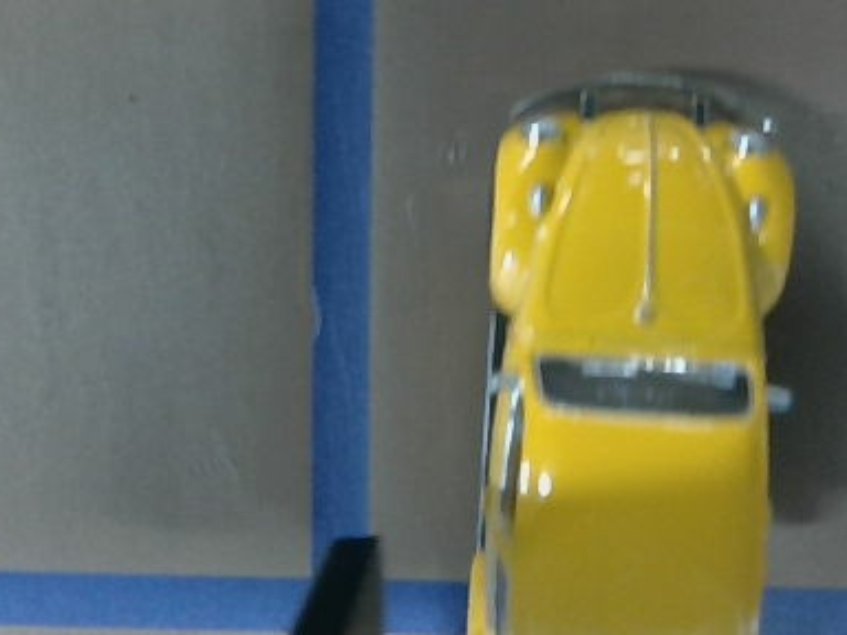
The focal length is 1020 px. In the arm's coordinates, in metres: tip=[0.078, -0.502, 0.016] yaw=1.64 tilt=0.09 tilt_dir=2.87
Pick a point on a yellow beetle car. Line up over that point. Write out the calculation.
Yellow beetle car: pixel (642, 188)
Going straight down, the gripper lands at: (623, 582)
Error right in the image ~ 0.003 m
Error up in the image ~ 0.061 m
Image right, in the arm's axes = (cos(yaw), sin(yaw)) = (cos(1.64), sin(1.64)) = (-0.069, 0.998)
Image up, in the arm's axes = (-sin(yaw), cos(yaw)) = (-0.998, -0.069)
Move = error right * image right + error up * image up = 0.003 * (-0.069, 0.998) + 0.061 * (-0.998, -0.069) = (-0.061, -0.001) m
Target = tip + move = (0.078, -0.502) + (-0.061, -0.001) = (0.017, -0.503) m
Distance to move = sqrt((-0.061)**2 + (-0.001)**2) = 0.061 m
Lined up before moving (within 0.02 m)? 0.061 >= 0.02, so no
